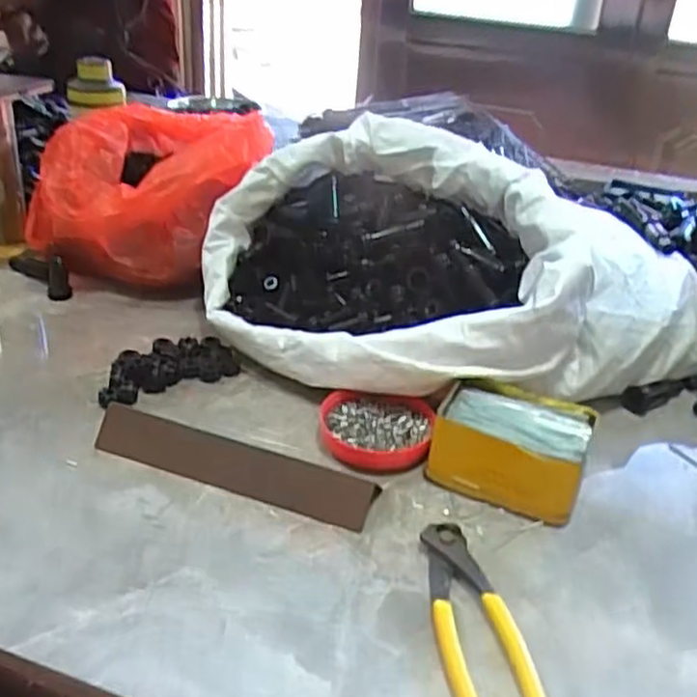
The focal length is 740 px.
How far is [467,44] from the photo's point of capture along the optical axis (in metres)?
1.86

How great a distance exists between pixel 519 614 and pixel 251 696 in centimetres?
17.2

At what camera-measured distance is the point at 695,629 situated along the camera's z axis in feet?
1.51

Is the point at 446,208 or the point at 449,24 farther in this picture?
the point at 449,24

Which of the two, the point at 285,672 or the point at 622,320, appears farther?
the point at 622,320

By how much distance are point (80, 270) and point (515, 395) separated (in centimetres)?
51.3

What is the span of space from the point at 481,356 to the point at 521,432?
64 millimetres

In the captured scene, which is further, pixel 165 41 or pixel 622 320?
pixel 165 41

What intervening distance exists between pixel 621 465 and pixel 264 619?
1.054ft

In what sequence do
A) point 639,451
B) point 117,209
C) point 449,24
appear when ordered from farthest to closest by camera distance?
point 449,24 → point 117,209 → point 639,451

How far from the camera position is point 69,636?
1.388ft

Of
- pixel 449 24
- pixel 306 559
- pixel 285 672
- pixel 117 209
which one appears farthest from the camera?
pixel 449 24

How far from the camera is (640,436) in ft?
2.12

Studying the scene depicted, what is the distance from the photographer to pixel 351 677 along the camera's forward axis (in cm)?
41.4

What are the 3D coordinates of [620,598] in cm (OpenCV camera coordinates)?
(17.4, 16.0, 47.7)

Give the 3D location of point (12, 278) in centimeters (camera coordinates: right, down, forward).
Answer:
(-37.6, -7.8, 83.3)

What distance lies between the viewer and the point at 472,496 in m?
0.55

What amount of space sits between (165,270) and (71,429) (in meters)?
0.24

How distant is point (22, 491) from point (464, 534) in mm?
307

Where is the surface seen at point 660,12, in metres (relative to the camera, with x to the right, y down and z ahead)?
(0.848, -0.913, 2.022)

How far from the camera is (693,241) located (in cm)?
75.1

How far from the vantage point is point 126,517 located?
19.92 inches

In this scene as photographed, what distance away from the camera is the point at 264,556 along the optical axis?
49.0 cm
